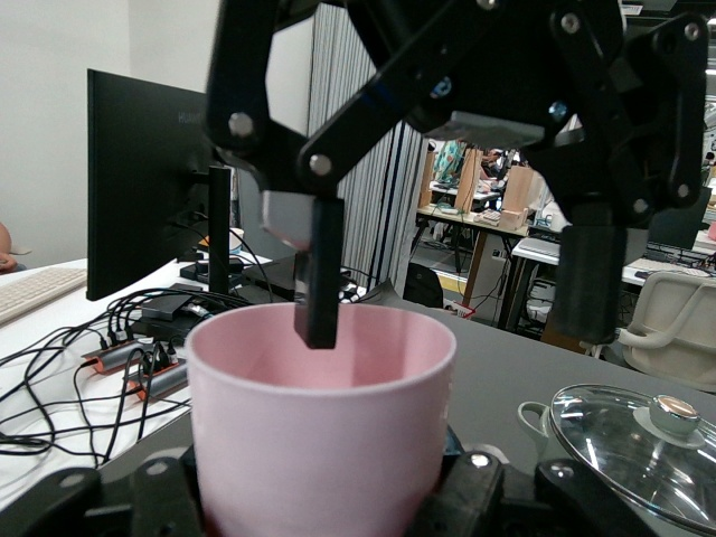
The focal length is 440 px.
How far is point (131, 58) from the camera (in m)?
2.224
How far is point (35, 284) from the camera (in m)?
0.959
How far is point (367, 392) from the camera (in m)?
0.082
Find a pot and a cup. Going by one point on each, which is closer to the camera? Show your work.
Pot: pixel (650, 446), depth ≈ 45.9 cm
Cup: pixel (319, 442), depth ≈ 8.2 cm
Comparison: 8.2 < 45.9
Closer: cup
